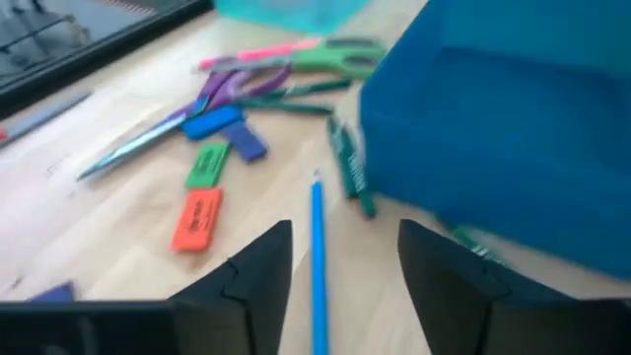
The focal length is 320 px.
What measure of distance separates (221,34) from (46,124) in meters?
0.21

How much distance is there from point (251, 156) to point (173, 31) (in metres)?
0.27

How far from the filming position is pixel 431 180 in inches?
6.70

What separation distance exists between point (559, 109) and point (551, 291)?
27.0 cm

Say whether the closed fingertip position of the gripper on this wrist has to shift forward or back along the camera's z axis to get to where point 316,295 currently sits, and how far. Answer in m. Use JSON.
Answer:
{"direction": "forward", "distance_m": 0.055}

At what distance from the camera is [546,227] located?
155mm

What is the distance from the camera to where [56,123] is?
273 millimetres

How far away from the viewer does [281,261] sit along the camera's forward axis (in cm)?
8.4

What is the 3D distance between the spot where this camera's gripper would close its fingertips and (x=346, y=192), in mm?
102

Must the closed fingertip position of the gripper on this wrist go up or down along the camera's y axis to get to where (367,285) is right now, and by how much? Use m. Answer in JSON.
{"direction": "down", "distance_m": 0.037}

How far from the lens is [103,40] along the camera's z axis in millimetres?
341

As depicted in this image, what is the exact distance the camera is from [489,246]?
182 millimetres

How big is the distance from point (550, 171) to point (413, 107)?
15.2 cm

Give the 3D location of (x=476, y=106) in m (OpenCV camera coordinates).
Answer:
(0.135, -0.063, 0.271)

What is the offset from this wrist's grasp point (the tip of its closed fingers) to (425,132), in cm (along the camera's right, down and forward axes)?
(4.0, -4.1, 3.9)

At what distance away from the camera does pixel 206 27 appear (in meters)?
0.40

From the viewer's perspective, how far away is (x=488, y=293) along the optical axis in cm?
6.0

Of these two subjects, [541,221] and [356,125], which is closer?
[541,221]

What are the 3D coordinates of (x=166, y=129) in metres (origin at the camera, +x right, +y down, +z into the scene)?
(-0.120, -0.040, 0.250)

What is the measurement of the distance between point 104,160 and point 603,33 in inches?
16.82

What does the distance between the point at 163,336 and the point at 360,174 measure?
18.3cm

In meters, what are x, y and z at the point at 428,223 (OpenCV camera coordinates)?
(0.067, 0.026, 0.194)

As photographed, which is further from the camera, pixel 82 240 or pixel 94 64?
pixel 94 64

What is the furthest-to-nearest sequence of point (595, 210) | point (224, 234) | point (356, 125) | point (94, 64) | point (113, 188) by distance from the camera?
point (94, 64) > point (356, 125) > point (113, 188) > point (224, 234) > point (595, 210)

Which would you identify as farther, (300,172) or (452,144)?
(300,172)

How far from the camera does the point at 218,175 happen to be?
0.22 m

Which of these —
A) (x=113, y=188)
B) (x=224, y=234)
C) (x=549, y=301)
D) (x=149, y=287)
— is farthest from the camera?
(x=113, y=188)
